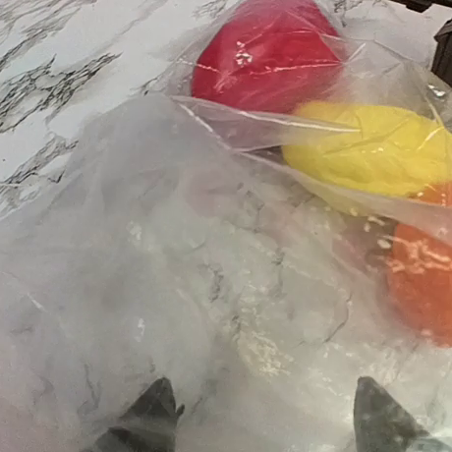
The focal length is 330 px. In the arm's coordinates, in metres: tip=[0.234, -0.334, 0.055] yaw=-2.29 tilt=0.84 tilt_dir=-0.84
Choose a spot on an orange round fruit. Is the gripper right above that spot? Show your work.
Orange round fruit: pixel (448, 295)
Where the gripper would land: (250, 383)
Offset right in the picture ≈ 0.074 m
Offset up in the picture ≈ 0.031 m
Picture right, in the arm's axes = (cos(yaw), sin(yaw)) = (cos(-2.29), sin(-2.29)) = (-0.659, -0.752)
Picture up, in the arm's axes = (-sin(yaw), cos(yaw)) = (0.752, -0.659)
Move = offset right × picture right + offset up × picture up = 0.074 × (-0.659, -0.752) + 0.031 × (0.752, -0.659) = (-0.025, -0.076) m
Target = tip + move = (0.234, -0.334) + (-0.025, -0.076) = (0.209, -0.410) m
Length of the move = √((-0.025)² + (-0.076)²) = 0.080 m
Lined up (within 0.02 m)? 0.080 ≥ 0.02, so no
